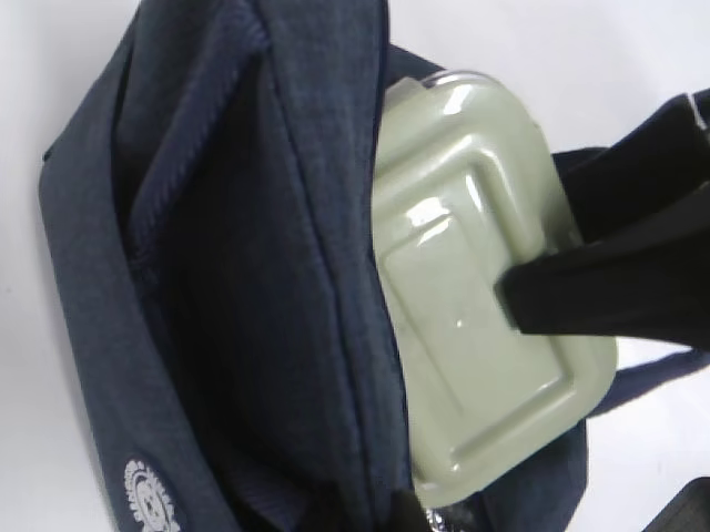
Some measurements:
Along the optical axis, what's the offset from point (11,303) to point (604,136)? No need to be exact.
185 mm.

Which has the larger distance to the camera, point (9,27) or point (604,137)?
Point (604,137).

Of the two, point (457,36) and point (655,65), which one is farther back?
Point (655,65).

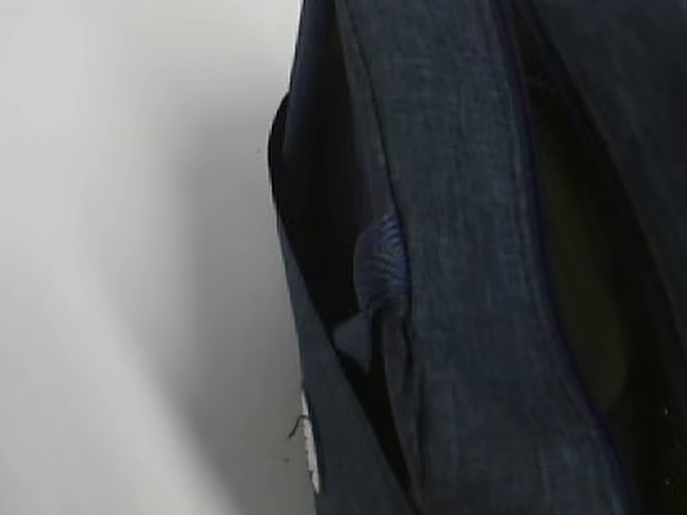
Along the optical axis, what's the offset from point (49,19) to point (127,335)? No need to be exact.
-94 mm.

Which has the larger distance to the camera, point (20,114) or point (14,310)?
Point (20,114).

